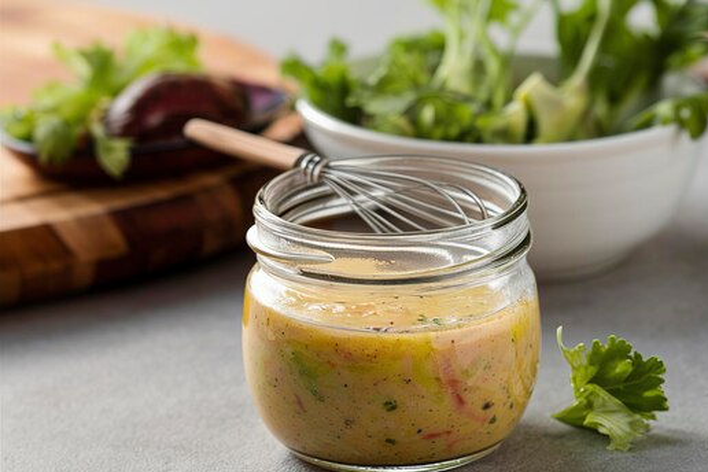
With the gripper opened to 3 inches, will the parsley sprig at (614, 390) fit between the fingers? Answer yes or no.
Yes.
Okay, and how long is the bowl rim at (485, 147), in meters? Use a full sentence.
At its longest, the bowl rim at (485, 147) measures roughly 0.153 meters.
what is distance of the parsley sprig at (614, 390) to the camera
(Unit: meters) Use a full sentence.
The distance from the camera to the parsley sprig at (614, 390) is 0.630 meters.
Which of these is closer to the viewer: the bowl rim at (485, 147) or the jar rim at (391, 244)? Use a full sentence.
Of the bowl rim at (485, 147) and the jar rim at (391, 244), the shallower in depth is the jar rim.
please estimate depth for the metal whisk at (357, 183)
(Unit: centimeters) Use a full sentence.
The distance between the lens and the metal whisk at (357, 183) is 65.7 centimeters.
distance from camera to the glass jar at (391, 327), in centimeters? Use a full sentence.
The camera is separated from the glass jar at (391, 327) by 58.4 centimeters.
